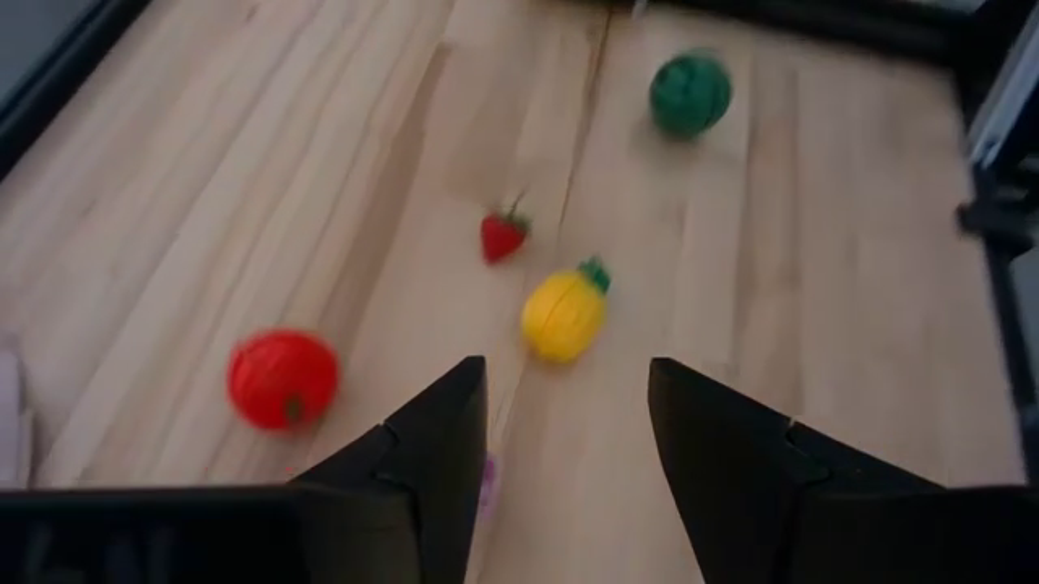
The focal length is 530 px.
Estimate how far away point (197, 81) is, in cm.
41.7
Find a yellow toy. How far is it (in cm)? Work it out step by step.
Location: (564, 310)
Opposite edges: (543, 282), (595, 333)
Apparent size = √((595 − 543)² + (333 − 282)²) = 73 px
Real size ≈ 4.5 cm
Distance from the camera = focal length × real size ÷ apparent size = 530 × 4.5 ÷ 73 = 32.7 cm
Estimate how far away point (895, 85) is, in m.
0.49
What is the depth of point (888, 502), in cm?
4.6
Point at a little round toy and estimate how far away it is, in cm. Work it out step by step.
Location: (283, 372)
Opposite edges: (283, 330), (283, 429)
Apparent size = 429 − 330 = 99 px
Real size ≈ 5.4 cm
Distance from the camera = focal length × real size ÷ apparent size = 530 × 5.4 ÷ 99 = 28.9 cm
